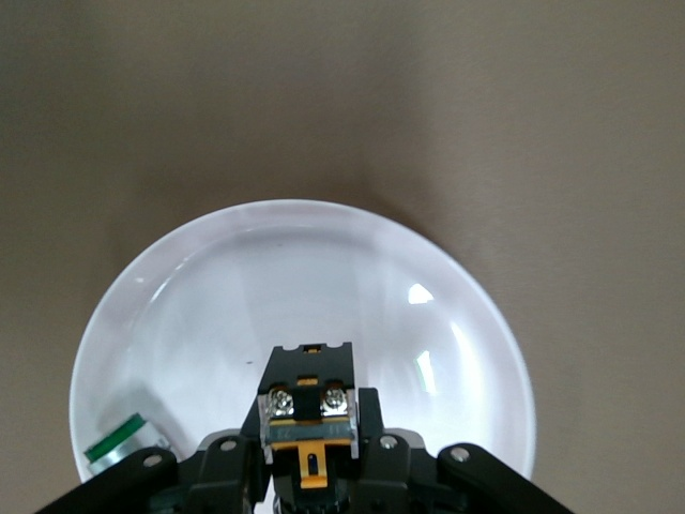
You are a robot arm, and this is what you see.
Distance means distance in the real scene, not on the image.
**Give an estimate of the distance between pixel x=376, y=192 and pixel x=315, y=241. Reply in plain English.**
The segment joining pixel x=376, y=192 and pixel x=315, y=241 has a length of 3.2 centimetres.

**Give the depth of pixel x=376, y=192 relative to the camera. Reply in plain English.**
The distance from the camera to pixel x=376, y=192 comes out to 17.0 centimetres.

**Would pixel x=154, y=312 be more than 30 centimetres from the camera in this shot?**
no

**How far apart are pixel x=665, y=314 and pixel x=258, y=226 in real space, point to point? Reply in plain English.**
The actual distance between pixel x=665, y=314 and pixel x=258, y=226 is close to 17.0 centimetres.

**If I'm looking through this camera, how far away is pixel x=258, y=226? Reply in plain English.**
Along the camera's viewing axis, pixel x=258, y=226 is 16.4 centimetres out.

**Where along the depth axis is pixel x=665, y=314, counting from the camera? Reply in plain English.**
From where the picture was taken, pixel x=665, y=314 is about 16.9 centimetres away.

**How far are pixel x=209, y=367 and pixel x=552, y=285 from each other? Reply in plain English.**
Pixel x=209, y=367 and pixel x=552, y=285 are 14.9 centimetres apart.

